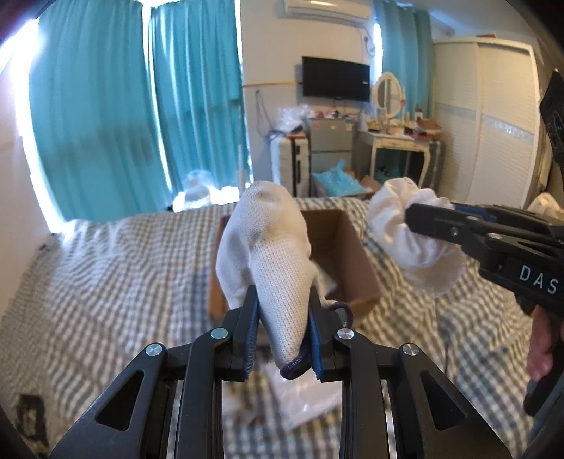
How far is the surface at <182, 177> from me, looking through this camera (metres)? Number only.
2.1
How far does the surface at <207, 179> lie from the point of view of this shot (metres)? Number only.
2.0
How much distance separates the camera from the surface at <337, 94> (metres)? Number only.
1.7
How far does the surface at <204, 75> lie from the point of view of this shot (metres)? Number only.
1.6
